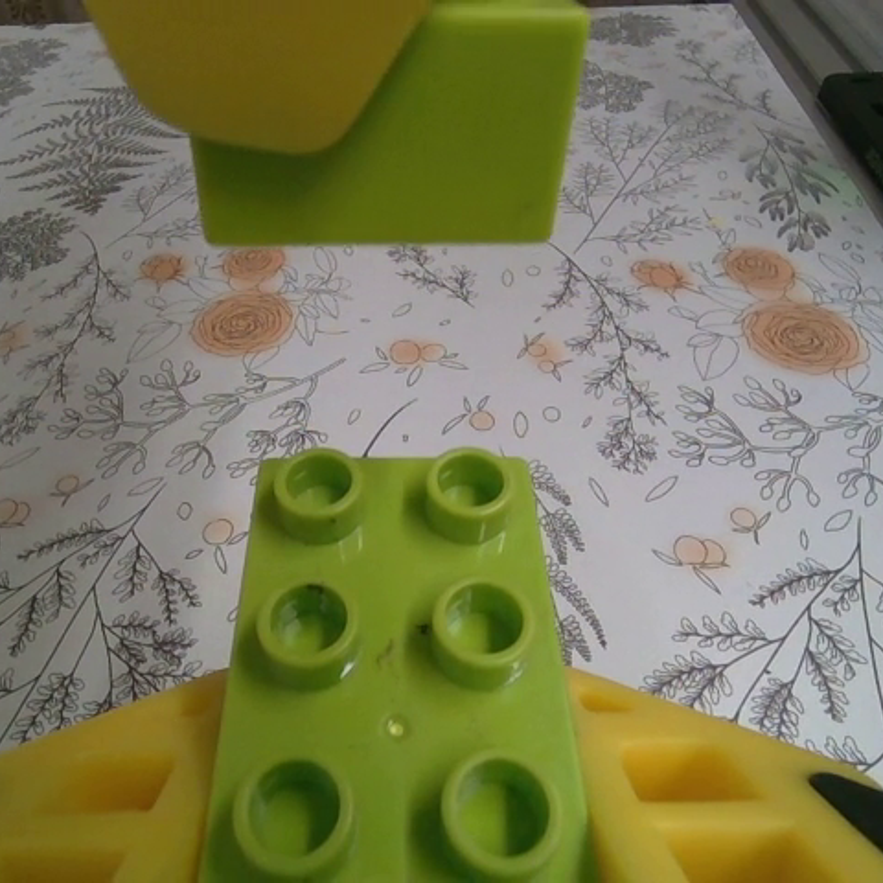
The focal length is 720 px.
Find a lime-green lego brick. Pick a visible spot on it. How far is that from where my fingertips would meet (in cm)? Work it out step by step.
Where the fingertips would meet: at (393, 705), depth ≈ 9.4 cm
Lime-green lego brick: at (396, 661), depth ≈ 6.6 cm
Forward = object depth − fingertip depth = 6.6 − 9.4 = -2.8 cm
Right of the fingertips ≈ 0.0 cm
Down from the fingertips ≈ -1.4 cm
Straight-line distance = √(forward² + right² + down²) = √((-2.8)² + 0.0² + (-1.4)²) = 3.1 cm
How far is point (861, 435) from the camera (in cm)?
21.9
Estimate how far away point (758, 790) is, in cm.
6.3
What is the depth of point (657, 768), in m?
0.070
